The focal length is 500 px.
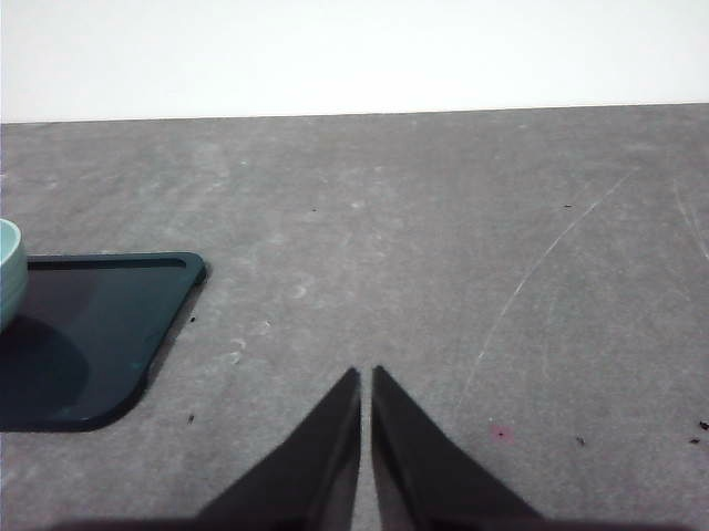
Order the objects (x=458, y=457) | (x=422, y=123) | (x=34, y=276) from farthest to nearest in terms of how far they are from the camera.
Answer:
1. (x=422, y=123)
2. (x=34, y=276)
3. (x=458, y=457)

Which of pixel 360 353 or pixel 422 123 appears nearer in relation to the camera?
pixel 360 353

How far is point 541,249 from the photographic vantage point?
15.02 inches

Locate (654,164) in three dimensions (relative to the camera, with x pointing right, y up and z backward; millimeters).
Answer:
(292, 100, -503)

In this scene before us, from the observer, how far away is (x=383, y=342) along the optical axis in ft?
0.996

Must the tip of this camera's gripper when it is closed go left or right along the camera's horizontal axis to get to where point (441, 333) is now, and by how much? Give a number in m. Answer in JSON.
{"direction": "right", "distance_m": 0.047}

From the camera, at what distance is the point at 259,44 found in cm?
64.5

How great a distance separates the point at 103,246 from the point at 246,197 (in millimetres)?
131

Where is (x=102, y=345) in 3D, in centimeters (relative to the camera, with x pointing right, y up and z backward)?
(-16.0, -5.0, -30.8)

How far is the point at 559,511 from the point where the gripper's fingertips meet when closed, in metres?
0.142

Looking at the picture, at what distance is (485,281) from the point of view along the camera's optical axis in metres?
0.350

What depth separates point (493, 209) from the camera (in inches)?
17.28

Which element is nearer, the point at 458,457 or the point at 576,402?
the point at 458,457

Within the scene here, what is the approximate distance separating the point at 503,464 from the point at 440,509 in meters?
0.182

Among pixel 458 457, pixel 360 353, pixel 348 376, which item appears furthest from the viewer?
pixel 360 353

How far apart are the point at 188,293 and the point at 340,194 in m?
0.186

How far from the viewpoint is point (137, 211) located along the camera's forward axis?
466 millimetres

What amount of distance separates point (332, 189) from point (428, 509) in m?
0.434

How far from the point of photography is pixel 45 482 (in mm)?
234

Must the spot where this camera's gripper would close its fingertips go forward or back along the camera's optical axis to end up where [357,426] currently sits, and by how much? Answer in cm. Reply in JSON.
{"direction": "back", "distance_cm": 1.7}

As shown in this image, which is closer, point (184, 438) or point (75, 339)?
point (184, 438)

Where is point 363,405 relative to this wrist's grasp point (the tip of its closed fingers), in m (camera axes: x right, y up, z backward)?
(-0.001, -0.045, -0.140)

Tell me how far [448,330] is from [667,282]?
0.159m

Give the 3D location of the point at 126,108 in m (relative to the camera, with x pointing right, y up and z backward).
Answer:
(-0.330, 0.217, -0.701)

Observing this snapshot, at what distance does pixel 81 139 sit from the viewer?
0.641m

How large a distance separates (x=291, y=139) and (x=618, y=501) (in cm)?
51.0

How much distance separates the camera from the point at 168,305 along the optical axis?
1.087ft
